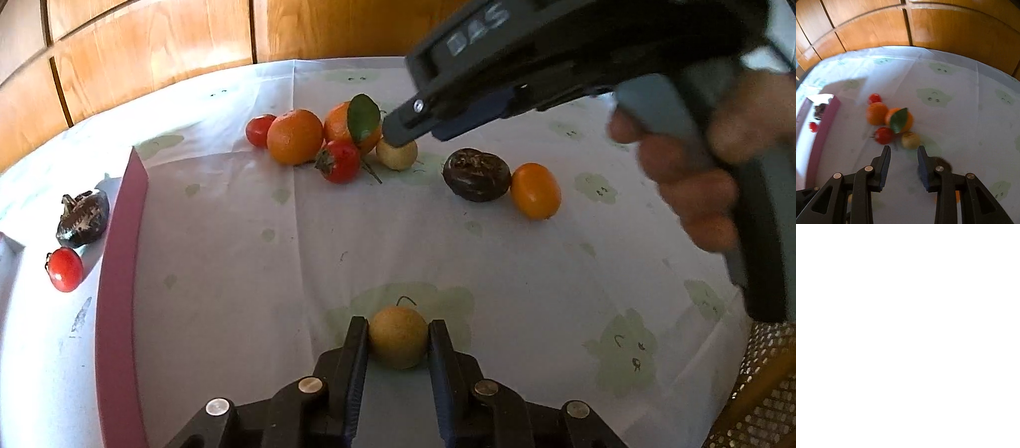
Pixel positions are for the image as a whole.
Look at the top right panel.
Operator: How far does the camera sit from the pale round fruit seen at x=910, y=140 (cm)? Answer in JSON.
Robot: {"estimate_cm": 13.9}
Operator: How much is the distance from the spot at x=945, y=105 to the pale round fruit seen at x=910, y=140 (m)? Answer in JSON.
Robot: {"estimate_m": 0.093}
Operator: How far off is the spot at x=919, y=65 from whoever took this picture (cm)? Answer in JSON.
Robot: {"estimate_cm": 24.8}
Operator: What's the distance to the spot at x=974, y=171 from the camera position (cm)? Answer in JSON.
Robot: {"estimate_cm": 12.1}
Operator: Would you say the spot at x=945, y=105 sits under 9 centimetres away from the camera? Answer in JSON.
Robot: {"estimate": false}
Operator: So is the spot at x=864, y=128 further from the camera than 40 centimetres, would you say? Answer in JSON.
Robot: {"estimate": false}
